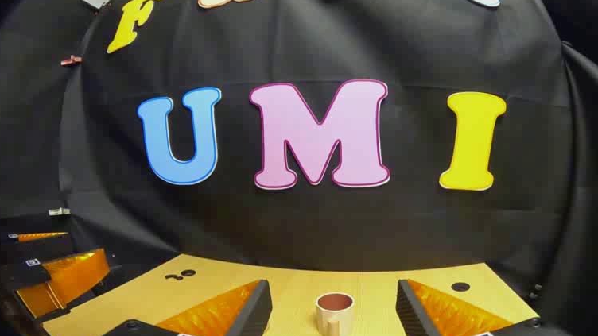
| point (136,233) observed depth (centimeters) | 85.4 |
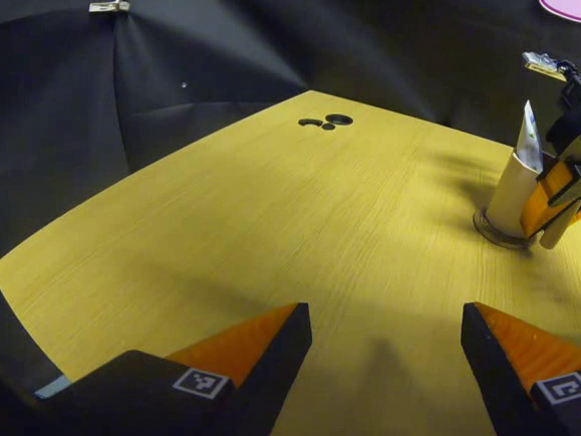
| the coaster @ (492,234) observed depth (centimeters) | 31.8 |
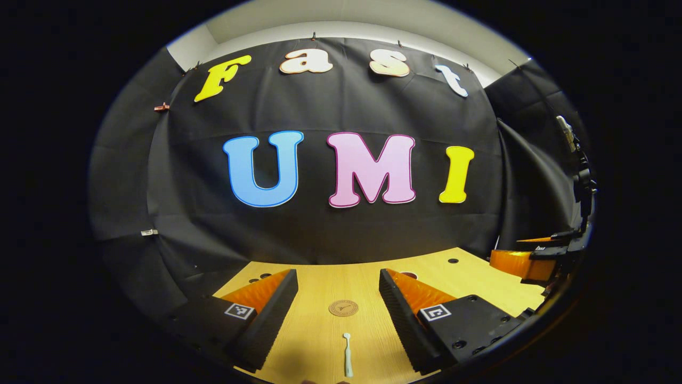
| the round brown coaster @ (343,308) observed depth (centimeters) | 40.8 |
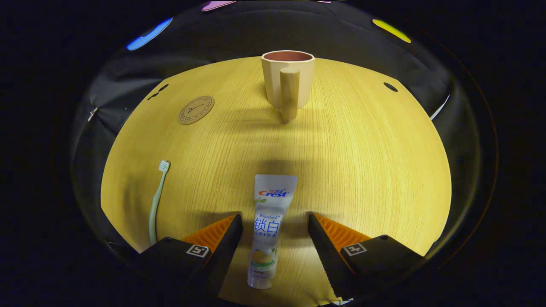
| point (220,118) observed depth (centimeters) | 22.5 |
